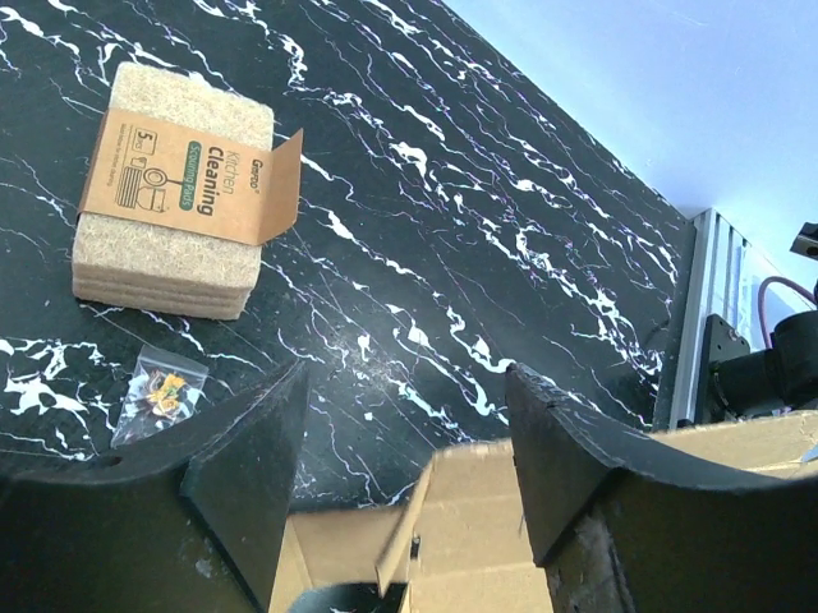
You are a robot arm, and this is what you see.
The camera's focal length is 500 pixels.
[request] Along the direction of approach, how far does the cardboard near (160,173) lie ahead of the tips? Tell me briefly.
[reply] Something like 173 mm.
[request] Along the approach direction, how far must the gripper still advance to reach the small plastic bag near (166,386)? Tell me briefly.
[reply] That'd be 74 mm.
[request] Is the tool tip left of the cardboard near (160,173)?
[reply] no
